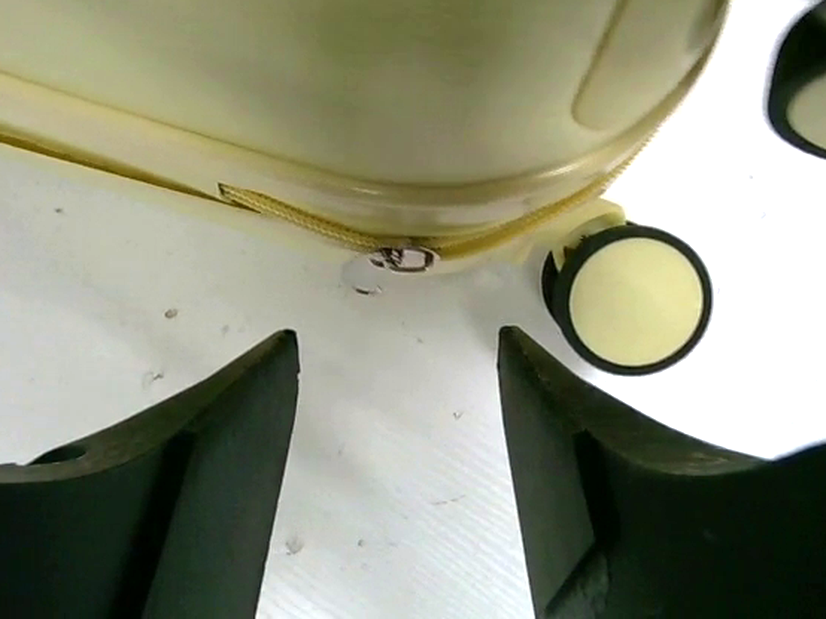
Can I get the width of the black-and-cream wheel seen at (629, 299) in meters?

0.058

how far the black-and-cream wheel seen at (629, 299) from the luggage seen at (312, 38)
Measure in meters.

0.161

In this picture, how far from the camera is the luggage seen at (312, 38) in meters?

0.092

